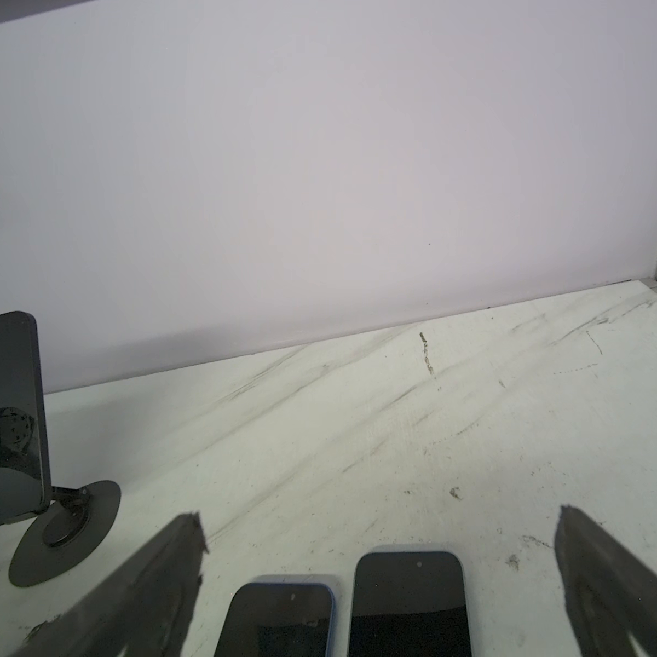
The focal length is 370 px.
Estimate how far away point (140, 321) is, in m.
0.489
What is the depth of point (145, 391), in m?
0.457
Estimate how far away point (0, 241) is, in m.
0.427
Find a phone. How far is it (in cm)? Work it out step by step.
Position in the image: (410, 598)
Edges: (352, 604), (465, 604)
Size in pixels = 465 - 352 = 113 px
Real size ~ 6.9 cm
Distance from the camera = focal length * real size / size in pixels = 370 * 6.9 / 113 = 22.6 cm
